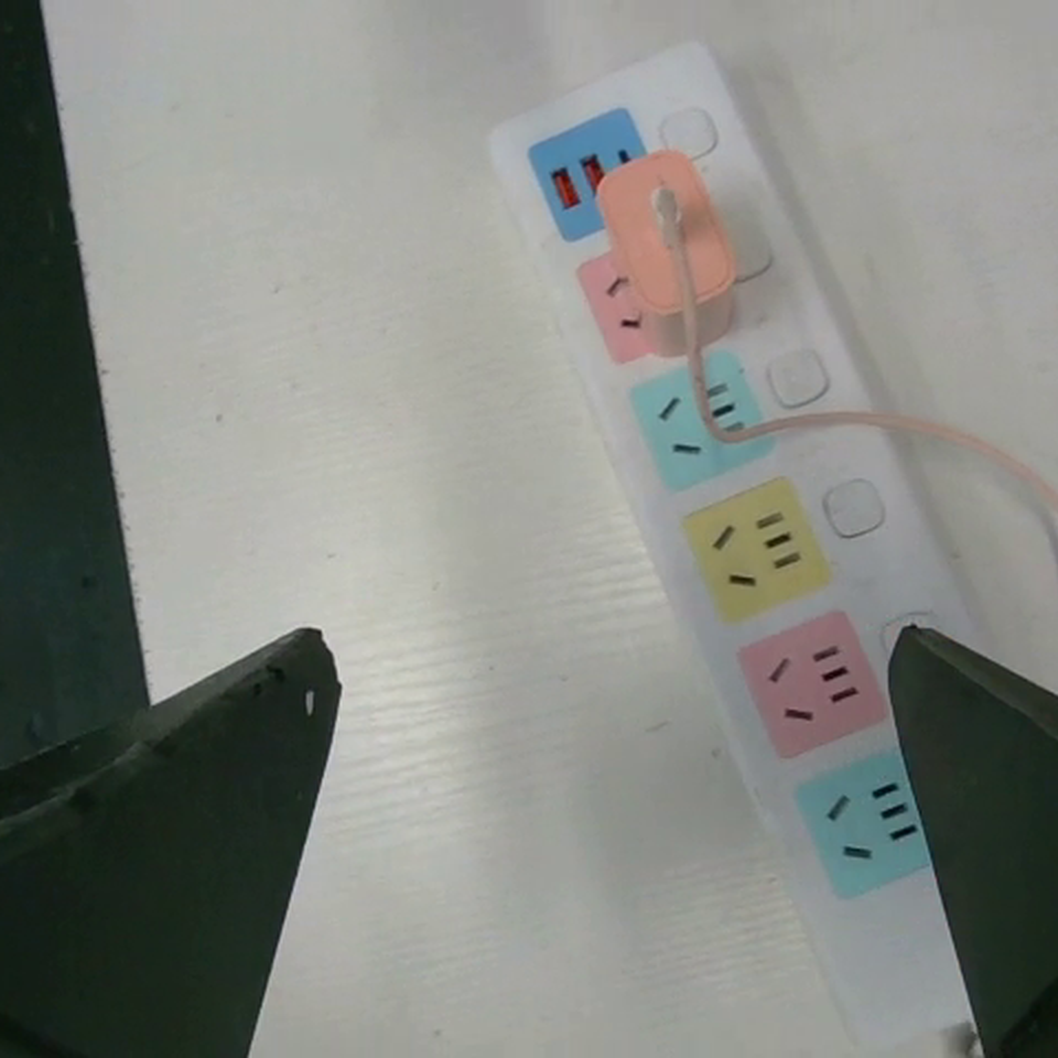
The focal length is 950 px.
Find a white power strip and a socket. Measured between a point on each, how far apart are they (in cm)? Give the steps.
White power strip: pixel (794, 545), depth ≈ 27.0 cm
Socket: pixel (805, 666), depth ≈ 26.5 cm
Gap across the image ≈ 3.4 cm
Depth gap = 27.0 − 26.5 = 0.5 cm
Straight-line distance = √(gap across the image² + depth gap²) = √(3.4² + 0.5²) = 3.4 cm
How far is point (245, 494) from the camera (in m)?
0.321
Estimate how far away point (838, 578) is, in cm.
26.8
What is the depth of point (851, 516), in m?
0.270
